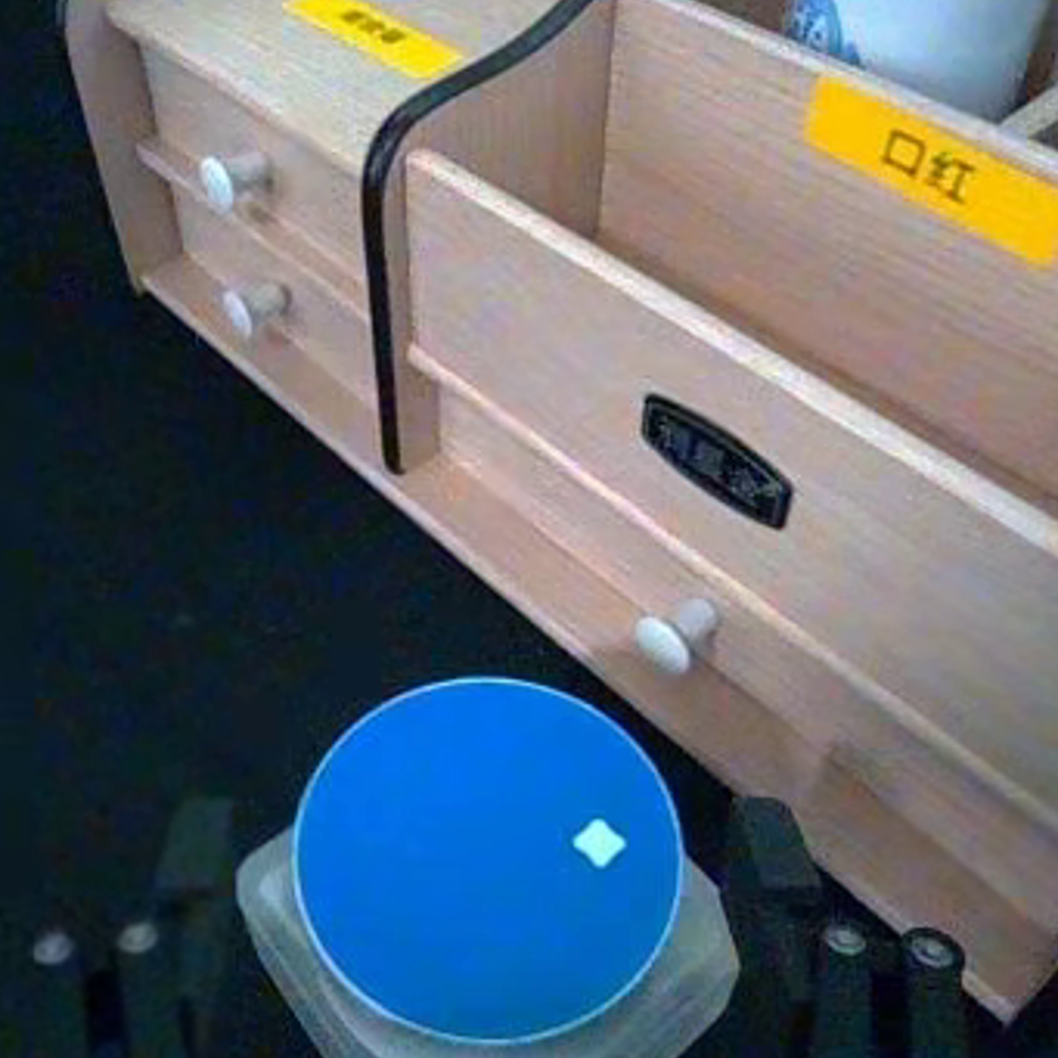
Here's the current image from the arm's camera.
| true width of the blue lid | 0.05 m |
| depth at the blue lid | 0.17 m |
